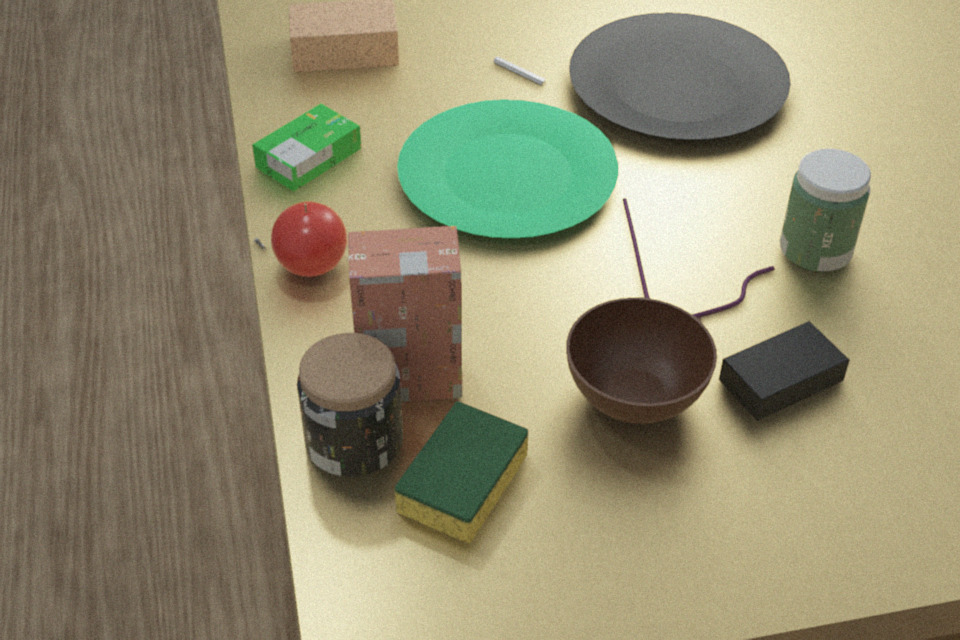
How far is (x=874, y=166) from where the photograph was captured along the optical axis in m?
1.511

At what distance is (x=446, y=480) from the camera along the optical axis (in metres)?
1.144

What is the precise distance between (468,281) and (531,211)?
0.126m

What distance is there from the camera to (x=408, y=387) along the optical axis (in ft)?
4.071

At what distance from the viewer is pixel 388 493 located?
1.178m

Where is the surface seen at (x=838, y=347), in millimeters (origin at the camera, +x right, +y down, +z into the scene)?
(352, 27, 1308)

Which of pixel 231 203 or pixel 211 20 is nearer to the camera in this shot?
pixel 231 203

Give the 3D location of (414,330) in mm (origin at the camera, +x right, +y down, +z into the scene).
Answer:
(-58, 9, 1189)

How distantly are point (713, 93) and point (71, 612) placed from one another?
1.207 metres

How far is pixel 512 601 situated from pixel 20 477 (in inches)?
52.32

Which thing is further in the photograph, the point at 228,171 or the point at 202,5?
the point at 202,5

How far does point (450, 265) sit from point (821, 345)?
37.6 cm

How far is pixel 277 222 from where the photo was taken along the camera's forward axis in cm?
134.5

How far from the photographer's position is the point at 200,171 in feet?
9.002

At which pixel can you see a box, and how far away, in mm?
(783, 370), 1244 mm

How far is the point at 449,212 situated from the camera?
1.431m

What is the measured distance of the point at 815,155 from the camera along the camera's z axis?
134.8 centimetres
